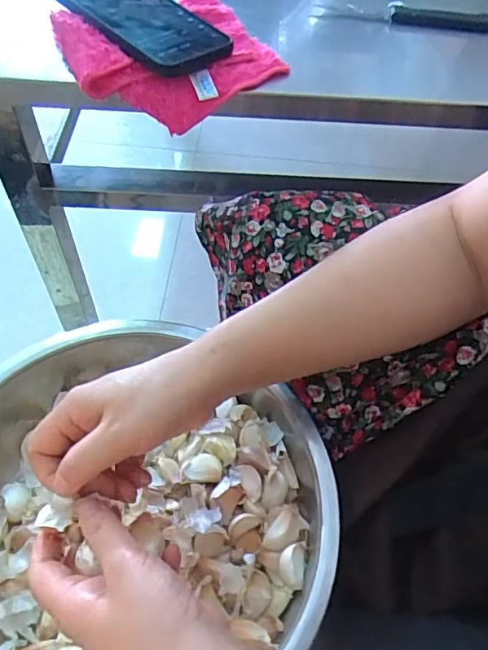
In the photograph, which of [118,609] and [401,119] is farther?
[401,119]

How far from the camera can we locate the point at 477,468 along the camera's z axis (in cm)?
36.4

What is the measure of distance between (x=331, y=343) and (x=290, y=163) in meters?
0.25

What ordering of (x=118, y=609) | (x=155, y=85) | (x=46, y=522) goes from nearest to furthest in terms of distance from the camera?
(x=118, y=609) → (x=46, y=522) → (x=155, y=85)

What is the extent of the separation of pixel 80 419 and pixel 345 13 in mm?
431

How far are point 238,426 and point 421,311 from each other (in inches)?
6.83

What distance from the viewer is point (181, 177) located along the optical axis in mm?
536

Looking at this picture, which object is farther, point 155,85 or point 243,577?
point 155,85

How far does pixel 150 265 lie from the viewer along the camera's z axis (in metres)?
0.99

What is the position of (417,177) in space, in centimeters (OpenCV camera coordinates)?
(17.8, -15.2, 52.5)

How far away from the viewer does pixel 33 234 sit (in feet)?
1.87

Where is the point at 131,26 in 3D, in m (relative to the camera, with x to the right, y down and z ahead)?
(-0.088, -0.234, 0.400)

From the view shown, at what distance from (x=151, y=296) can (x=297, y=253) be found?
2.026ft

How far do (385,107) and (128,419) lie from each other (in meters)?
0.31

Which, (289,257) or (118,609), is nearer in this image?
(118,609)

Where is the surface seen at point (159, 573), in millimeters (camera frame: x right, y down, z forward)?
(-43, 128, 270)

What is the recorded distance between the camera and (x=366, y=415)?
16.50 inches

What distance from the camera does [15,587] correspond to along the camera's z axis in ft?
1.28

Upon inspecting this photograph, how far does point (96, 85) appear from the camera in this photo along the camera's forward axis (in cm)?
38.0

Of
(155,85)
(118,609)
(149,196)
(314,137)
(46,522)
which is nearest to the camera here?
(118,609)

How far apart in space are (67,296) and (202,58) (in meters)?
0.38

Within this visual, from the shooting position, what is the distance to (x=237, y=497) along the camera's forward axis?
38.7 cm

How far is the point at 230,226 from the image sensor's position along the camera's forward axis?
1.440ft
